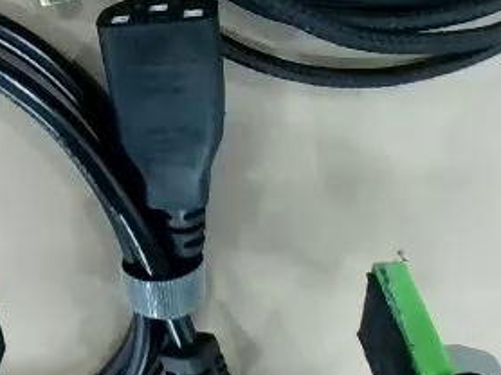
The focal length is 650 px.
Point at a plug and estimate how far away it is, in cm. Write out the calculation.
Position in the image: (157, 38)
Edges: (118, 132), (222, 122)
Apparent span = sqrt((222 - 118)**2 + (132 - 122)**2) = 104 px
True span ~ 2.0 cm
Depth = focal length * true span / apparent span = 650 * 2.0 / 104 = 12.5 cm
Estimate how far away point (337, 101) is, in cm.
14.7
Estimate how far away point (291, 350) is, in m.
0.180
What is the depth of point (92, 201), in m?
0.162
